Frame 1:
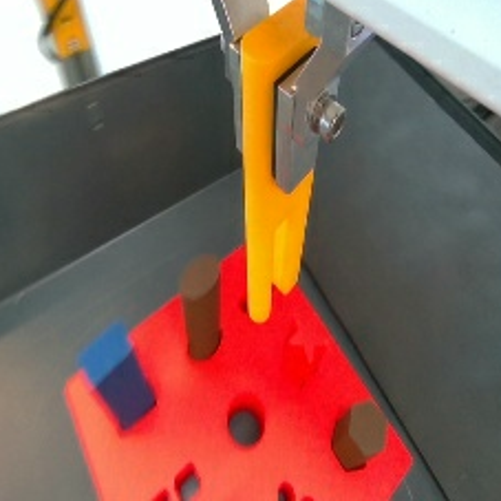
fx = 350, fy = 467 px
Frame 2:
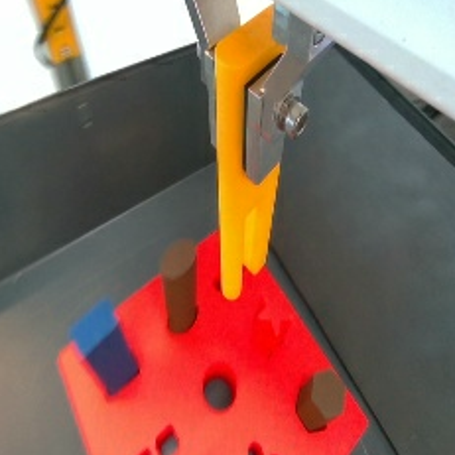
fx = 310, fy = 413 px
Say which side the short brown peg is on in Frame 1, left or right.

right

